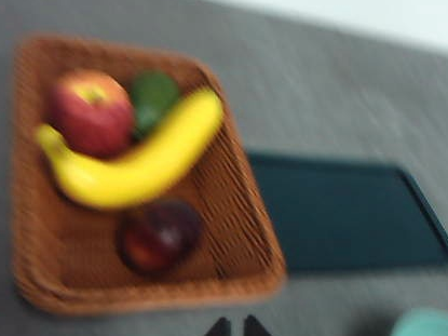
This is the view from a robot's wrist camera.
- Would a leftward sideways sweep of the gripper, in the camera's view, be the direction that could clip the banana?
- yes
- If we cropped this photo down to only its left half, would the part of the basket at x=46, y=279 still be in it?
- yes
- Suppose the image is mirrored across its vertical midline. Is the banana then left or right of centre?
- right
